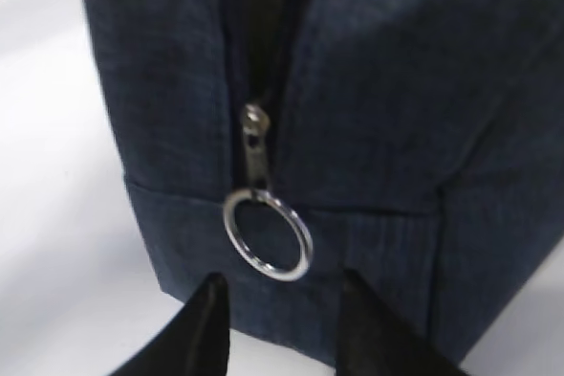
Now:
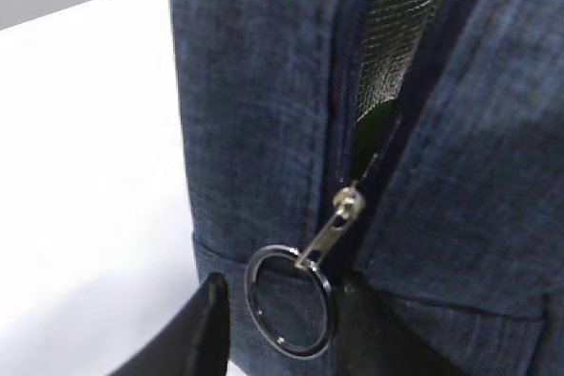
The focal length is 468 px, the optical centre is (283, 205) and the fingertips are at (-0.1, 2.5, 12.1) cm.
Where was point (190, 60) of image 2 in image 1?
[99, 0]
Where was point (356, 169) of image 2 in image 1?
[255, 86]
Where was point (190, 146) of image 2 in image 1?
[106, 84]
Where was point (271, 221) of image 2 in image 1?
[191, 149]
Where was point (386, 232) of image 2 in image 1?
[291, 146]
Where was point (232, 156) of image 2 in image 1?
[146, 88]
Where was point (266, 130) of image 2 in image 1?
[174, 60]
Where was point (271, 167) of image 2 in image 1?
[183, 96]
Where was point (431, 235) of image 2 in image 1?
[328, 143]
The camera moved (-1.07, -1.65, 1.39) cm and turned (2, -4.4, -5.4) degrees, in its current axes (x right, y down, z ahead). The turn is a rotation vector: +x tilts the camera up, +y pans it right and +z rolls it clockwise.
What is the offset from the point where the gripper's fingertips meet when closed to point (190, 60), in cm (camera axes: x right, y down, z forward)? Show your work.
In image 1: (99, 0)
Lens distortion: small
Corrected for the turn = (99, 0) rotated by (-2, 4.4, 5.4) degrees = (160, 10)
Parallax in y = 10 − 60 = -50 px
Pixels from centre = 10 − 205 = -195 px
Depth = (focal length × move down − pixels from centre × move ahead) / parallax = (468 × (-1.65) − (-195) × 1.39) / (-50) = (-772.2 − (-271.05)) / (-50) = -501.15 / (-50) = 10.0 cm
Right of the camera = (x − centre x) × depth / focal length = (190 − 283) × 10.0 / 468 = -2.0 cm
Down from the camera = (y − centre y) × depth / focal length = (60 − 205) × 10.0 / 468 = -3.1 cm
From the fingertips = (right, down, depth) − fingertips = (-2.0, -3.1, 10.0) − (-0.1, 2.5, 12.1) = (-1.9, -5.6, -2.1) cm
Between the fingers? no
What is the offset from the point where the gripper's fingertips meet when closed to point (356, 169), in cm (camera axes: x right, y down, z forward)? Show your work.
In image 1: (255, 86)
Lens distortion: small
Corrected for the turn = (255, 86) rotated by (-2, 4.4, 5.4) degrees = (301, 103)
Parallax in y = 103 − 169 = -66 px
Pixels from centre = 103 − 205 = -102 px
Depth = (focal length × move down − pixels from centre × move ahead) / parallax = (468 × (-1.65) − (-102) × 1.39) / (-66) = (-772.2 − (-141.78)) / (-66) = -630.42 / (-66) = 9.6 cm
Right of the camera = (x − centre x) × depth / focal length = (356 − 283) × 9.6 / 468 = 1.5 cm
Down from the camera = (y − centre y) × depth / focal length = (169 − 205) × 9.6 / 468 = -0.7 cm
From the fingertips = (right, down, depth) − fingertips = (1.5, -0.7, 9.6) − (-0.1, 2.5, 12.1) = (1.6, -3.2, -2.5) cm
Between the fingers? no
